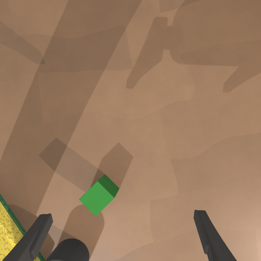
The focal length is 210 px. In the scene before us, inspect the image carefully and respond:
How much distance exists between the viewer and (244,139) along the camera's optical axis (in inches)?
9.57

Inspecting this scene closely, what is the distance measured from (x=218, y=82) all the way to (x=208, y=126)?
55 mm

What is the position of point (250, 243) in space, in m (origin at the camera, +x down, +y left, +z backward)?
(0.137, -0.146, -0.241)

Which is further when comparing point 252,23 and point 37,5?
point 37,5

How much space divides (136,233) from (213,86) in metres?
0.204

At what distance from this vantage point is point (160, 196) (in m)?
0.252

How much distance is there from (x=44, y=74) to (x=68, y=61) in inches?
1.35

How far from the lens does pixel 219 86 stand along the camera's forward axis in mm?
247

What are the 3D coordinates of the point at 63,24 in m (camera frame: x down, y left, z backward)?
(-0.132, 0.083, -0.266)

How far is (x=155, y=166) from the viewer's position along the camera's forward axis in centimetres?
25.3

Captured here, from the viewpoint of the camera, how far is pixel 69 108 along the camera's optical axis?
0.263 m

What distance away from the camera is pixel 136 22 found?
0.257m

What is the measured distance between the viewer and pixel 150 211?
253mm

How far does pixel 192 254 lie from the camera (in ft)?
0.811

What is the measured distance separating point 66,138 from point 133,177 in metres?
0.096

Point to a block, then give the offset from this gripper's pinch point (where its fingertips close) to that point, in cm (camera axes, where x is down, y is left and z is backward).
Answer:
(100, 194), offset (0.6, 2.7, -7.0)
